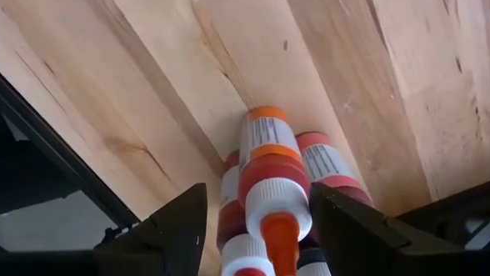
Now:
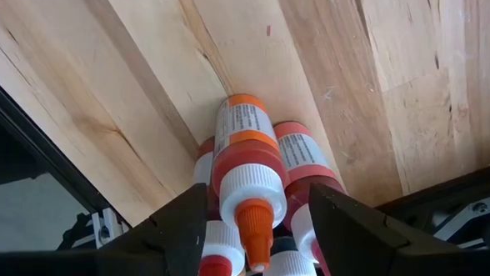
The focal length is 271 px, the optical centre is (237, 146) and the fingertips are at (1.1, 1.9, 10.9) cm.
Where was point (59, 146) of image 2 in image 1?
[91, 166]
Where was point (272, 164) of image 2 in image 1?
[295, 177]
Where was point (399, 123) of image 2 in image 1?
[423, 128]
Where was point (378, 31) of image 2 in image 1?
[395, 39]
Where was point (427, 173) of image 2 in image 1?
[456, 178]
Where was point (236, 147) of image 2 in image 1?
[258, 162]
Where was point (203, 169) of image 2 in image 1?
[230, 185]
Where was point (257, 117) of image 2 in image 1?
[276, 130]
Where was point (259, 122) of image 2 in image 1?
[278, 135]
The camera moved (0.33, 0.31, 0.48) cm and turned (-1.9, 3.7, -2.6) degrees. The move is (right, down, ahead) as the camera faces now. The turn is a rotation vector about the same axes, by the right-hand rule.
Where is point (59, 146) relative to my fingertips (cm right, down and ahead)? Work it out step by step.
Same point in image 1: (91, 166)
Lens distortion: small
Corrected for the turn = (91, 166) rotated by (1.9, -3.7, 2.6) degrees = (67, 150)
Shift in x = 67 − 59 = 8 px, too small to triangulate
Depth ≈ 19.6 cm
Right of the camera = (x − centre x) × depth / focal length = (59 − 237) × 19.6 / 271 = -12.9 cm
Down from the camera = (y − centre y) × depth / focal length = (146 − 146) × 19.6 / 271 = 0.0 cm
From the fingertips = (right, down, depth) − fingertips = (-12.9, 0.0, 19.6) − (1.1, 1.9, 10.9) = (-14.0, -1.9, 8.7) cm
If I closed now, would that point be between the fingertips? no
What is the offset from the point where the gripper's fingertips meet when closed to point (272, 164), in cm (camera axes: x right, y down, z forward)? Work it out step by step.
Same point in image 1: (295, 177)
Lens distortion: small
Corrected for the turn = (295, 177) rotated by (1.9, -3.7, 2.6) degrees = (276, 170)
Shift in y = 170 − 164 = 6 px, too small to triangulate
Depth ≈ 11.1 cm
Right of the camera = (x − centre x) × depth / focal length = (272 − 237) × 11.1 / 271 = 1.4 cm
Down from the camera = (y − centre y) × depth / focal length = (164 − 146) × 11.1 / 271 = 0.7 cm
From the fingertips = (right, down, depth) − fingertips = (1.4, 0.7, 11.1) − (1.1, 1.9, 10.9) = (0.3, -1.2, 0.2) cm
If I closed now, would that point be between the fingertips? maybe
